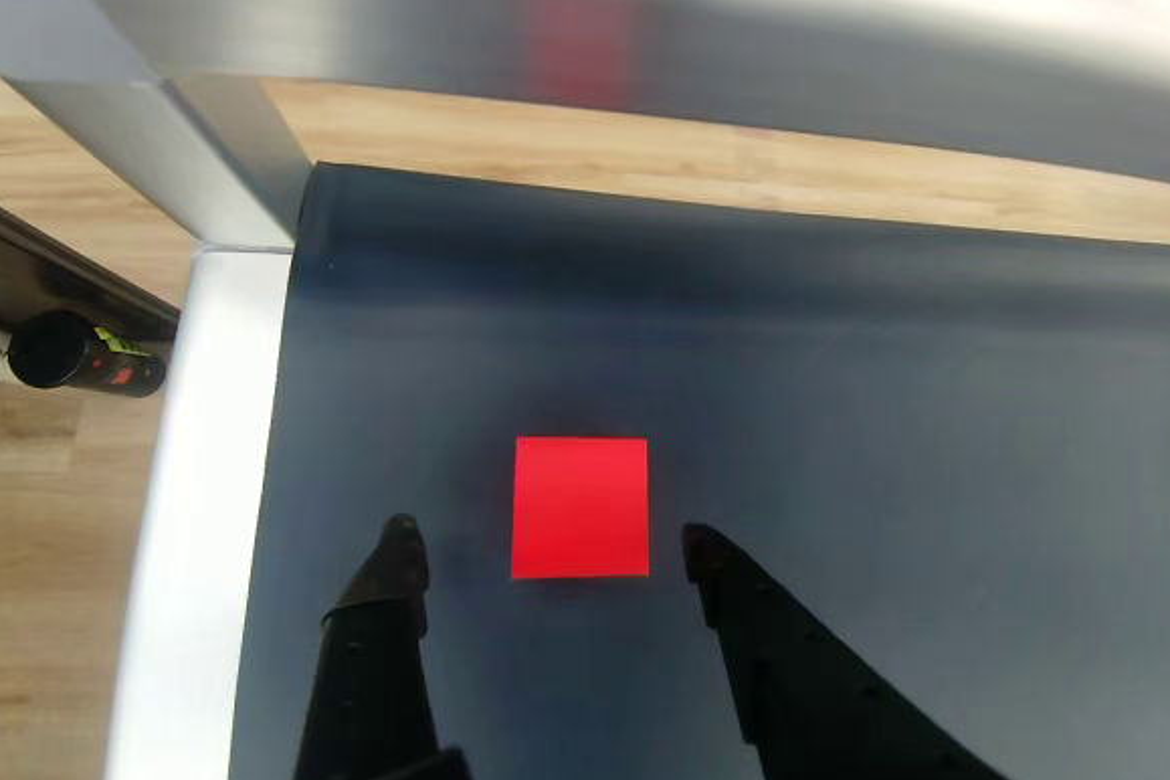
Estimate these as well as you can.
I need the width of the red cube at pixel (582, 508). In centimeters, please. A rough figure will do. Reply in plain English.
Width-wise, the red cube at pixel (582, 508) comes in at 3 cm.

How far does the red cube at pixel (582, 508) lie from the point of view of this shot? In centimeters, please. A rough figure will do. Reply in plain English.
The red cube at pixel (582, 508) sits 11 cm from the camera.

